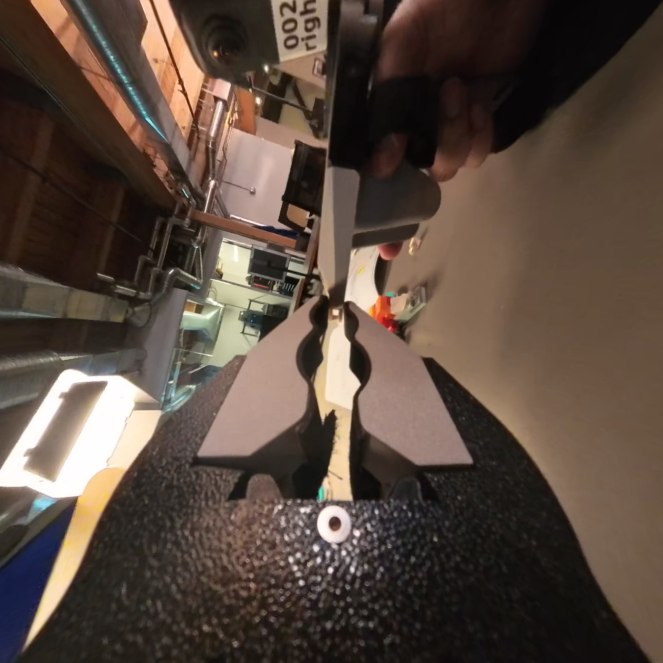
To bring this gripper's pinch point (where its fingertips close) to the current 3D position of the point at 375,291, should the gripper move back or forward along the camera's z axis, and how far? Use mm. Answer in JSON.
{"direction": "forward", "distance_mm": 171}

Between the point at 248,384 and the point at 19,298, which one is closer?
the point at 248,384

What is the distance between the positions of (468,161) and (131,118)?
503.5 centimetres

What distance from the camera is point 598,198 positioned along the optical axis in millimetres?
112

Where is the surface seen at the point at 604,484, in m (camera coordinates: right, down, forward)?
(0.088, 0.049, 0.090)

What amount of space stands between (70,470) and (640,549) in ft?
2.360

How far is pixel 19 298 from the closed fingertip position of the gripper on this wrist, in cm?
326.9

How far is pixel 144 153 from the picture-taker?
417.8 centimetres

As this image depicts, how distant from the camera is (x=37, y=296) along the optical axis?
2.393 m

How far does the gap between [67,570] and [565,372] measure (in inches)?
30.52

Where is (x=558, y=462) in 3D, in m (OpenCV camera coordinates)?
(0.085, 0.049, 0.104)

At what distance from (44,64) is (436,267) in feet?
11.632

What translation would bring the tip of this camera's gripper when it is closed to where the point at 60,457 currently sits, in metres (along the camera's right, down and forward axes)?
(-0.471, 0.234, 0.331)

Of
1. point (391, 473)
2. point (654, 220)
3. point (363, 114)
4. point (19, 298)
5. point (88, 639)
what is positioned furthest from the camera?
point (19, 298)

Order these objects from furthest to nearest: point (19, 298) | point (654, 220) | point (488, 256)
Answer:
1. point (19, 298)
2. point (488, 256)
3. point (654, 220)

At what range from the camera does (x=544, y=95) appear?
0.146m

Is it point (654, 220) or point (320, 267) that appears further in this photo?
point (320, 267)

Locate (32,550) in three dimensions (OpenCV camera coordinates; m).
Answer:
(-2.169, 1.591, 2.017)

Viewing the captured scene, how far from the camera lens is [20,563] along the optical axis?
1440 millimetres

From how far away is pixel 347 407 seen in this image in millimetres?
344

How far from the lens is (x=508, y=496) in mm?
58

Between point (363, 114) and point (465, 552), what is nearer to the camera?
point (465, 552)

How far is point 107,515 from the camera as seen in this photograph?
2.13 inches

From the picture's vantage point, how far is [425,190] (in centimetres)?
13.9

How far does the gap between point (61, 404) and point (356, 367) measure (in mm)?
682

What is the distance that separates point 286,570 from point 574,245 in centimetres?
15.2

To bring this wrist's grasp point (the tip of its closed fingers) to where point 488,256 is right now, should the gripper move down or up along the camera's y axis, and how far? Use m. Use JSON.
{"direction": "up", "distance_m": 0.030}
